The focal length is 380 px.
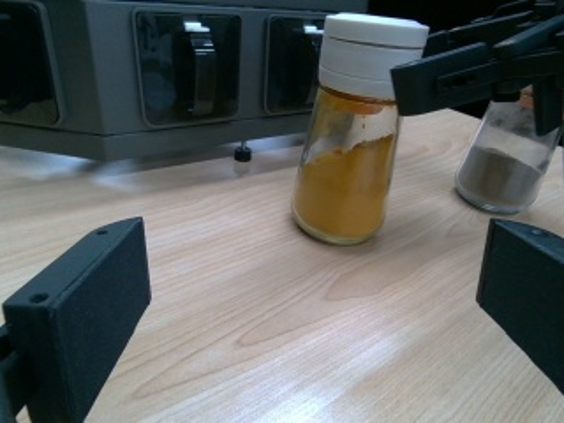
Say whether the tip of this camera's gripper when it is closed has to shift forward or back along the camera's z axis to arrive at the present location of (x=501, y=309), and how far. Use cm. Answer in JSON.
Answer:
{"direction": "back", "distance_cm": 2.1}

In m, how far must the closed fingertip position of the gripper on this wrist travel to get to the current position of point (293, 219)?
0.196

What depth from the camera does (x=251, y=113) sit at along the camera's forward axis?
1.231 ft

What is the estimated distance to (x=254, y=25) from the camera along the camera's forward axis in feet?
1.097

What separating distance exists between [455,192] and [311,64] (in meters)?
0.192

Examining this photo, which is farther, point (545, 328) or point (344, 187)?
point (344, 187)

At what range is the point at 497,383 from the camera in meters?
0.193

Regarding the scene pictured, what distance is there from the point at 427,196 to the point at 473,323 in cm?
16.7

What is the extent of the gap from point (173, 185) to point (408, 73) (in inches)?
8.44

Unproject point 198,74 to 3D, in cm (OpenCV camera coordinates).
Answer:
(-6.6, -10.7, 30.0)

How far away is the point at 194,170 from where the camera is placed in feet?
1.213

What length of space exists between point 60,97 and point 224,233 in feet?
0.541

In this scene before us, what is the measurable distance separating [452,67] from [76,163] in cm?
32.2

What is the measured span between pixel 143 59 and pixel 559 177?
1.554 feet

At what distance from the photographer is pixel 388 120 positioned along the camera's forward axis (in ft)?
0.791

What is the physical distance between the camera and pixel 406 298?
0.241 m

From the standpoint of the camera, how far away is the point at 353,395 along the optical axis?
17.8 centimetres

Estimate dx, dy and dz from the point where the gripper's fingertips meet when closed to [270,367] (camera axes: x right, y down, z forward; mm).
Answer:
(-14, 69, 73)

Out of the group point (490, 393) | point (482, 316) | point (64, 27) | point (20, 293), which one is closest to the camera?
point (20, 293)

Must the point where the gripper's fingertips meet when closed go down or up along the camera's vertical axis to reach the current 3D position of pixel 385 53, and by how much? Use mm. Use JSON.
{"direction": "up", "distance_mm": 96}

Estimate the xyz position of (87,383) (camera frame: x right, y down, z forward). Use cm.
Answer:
(-3.6, 3.2, 7.0)

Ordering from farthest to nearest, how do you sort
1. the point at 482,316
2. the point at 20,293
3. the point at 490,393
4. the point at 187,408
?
the point at 482,316
the point at 490,393
the point at 187,408
the point at 20,293

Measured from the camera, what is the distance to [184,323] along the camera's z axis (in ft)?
0.670

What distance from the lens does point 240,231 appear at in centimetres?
28.6

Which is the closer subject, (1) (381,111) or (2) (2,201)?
(1) (381,111)

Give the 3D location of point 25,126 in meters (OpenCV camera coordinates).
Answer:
(-0.214, -0.071, 0.315)

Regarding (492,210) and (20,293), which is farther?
(492,210)
